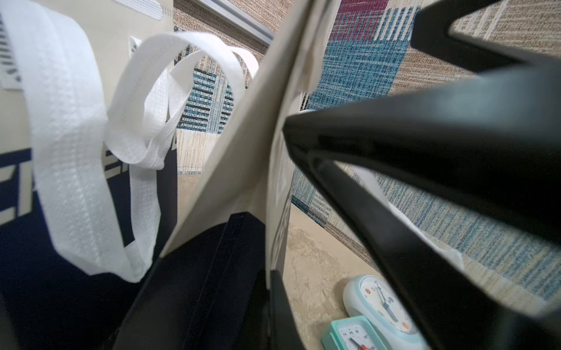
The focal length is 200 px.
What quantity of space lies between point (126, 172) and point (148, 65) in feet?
0.212

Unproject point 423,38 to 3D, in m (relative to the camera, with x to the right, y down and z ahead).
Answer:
(0.078, -0.063, 0.100)

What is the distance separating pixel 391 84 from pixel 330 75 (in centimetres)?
17.5

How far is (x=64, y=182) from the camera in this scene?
76 millimetres

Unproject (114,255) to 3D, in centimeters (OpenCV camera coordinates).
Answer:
(-7.6, 3.9, 9.5)

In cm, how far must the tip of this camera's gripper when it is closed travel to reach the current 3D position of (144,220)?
9.1

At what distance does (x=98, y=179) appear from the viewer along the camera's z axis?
0.087 meters

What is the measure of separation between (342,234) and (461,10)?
0.536 metres

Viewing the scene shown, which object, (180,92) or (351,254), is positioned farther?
(351,254)

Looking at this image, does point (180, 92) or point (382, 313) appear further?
point (382, 313)

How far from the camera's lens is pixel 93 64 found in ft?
0.265

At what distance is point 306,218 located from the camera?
0.519m

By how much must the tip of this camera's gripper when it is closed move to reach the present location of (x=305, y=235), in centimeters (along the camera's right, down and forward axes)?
(7.9, 9.1, 35.6)

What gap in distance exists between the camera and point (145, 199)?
0.129m

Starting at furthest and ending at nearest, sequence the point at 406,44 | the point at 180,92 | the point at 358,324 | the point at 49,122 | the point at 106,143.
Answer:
the point at 406,44, the point at 358,324, the point at 180,92, the point at 106,143, the point at 49,122

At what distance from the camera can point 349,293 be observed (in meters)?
0.293

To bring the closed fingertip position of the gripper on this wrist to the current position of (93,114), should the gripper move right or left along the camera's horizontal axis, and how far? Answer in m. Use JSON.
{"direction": "left", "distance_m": 0.072}

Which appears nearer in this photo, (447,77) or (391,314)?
(391,314)

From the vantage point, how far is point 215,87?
0.514m

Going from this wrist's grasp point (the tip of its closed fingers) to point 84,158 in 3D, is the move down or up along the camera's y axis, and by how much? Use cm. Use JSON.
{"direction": "up", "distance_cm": 5.5}

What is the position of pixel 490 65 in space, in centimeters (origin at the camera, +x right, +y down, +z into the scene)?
(10.0, -4.4, 8.9)

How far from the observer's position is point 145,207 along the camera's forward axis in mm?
129

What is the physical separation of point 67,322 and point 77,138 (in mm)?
122

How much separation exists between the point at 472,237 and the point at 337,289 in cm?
27.3

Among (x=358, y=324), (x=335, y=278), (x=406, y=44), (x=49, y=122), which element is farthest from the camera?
(x=406, y=44)

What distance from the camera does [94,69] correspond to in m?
0.080

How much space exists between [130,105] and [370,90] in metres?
0.532
